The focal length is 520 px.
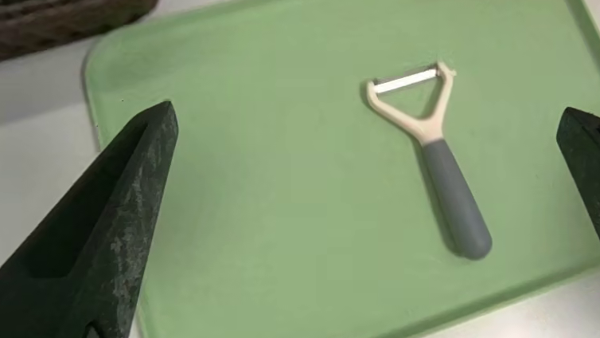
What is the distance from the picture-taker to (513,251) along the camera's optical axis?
35.9cm

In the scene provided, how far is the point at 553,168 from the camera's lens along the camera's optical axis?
372 millimetres

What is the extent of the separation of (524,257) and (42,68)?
0.375m

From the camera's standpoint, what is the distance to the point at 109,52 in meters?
0.379

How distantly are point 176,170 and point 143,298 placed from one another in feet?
0.288

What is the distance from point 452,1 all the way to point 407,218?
0.179 meters

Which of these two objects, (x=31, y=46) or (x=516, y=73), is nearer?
(x=31, y=46)

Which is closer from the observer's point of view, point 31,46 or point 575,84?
point 31,46

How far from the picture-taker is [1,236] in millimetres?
359

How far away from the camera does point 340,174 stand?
1.209 feet

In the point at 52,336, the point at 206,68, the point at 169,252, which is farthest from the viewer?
the point at 206,68

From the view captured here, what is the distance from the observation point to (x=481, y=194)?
367 mm

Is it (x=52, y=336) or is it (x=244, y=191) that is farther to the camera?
(x=244, y=191)

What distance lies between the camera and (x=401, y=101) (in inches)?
14.91

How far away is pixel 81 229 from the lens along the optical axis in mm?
87

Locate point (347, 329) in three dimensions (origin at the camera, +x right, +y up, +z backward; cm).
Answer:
(3.2, -10.6, -34.7)

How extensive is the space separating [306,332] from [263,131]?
14.2 centimetres

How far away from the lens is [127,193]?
93 mm

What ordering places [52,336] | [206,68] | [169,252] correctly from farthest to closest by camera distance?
1. [206,68]
2. [169,252]
3. [52,336]

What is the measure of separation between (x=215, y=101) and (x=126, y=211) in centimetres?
29.2

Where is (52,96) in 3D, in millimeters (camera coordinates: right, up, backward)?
(-180, 54, -380)

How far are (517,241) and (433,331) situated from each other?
88 mm

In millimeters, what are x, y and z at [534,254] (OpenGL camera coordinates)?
(166, -60, -358)
